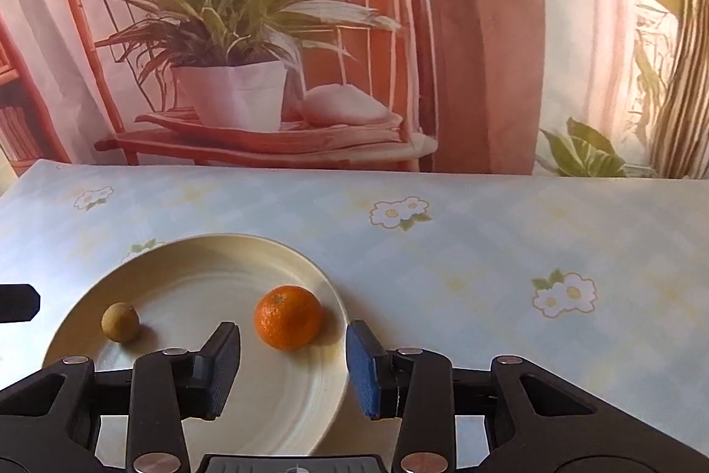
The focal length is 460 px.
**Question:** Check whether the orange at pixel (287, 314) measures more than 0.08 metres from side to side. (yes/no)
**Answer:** no

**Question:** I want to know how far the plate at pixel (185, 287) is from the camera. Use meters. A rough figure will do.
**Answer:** 0.31

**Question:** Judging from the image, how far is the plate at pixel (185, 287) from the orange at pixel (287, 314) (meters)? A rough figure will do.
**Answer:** 0.10

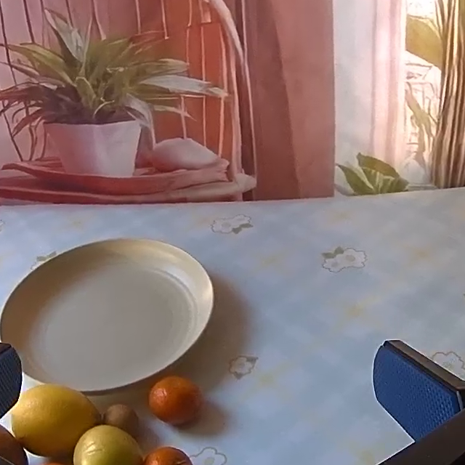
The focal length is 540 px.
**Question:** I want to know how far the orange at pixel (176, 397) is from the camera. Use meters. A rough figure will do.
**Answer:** 0.38

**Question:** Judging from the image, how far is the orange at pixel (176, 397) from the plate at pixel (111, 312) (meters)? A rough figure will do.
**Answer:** 0.14

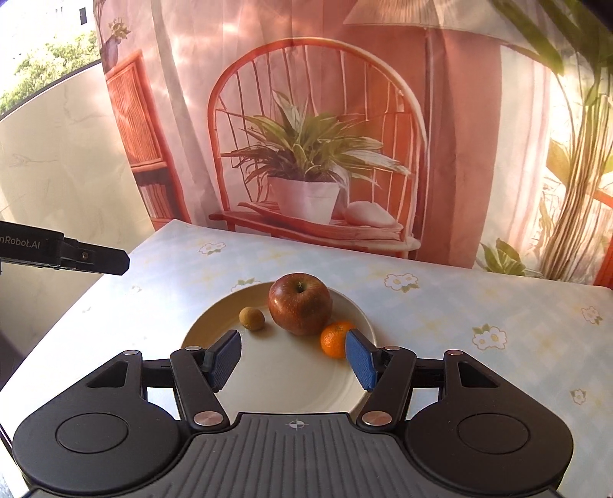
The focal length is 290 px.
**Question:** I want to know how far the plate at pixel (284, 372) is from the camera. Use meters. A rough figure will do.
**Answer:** 0.26

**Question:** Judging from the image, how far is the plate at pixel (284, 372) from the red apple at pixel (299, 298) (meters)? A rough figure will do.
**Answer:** 0.07

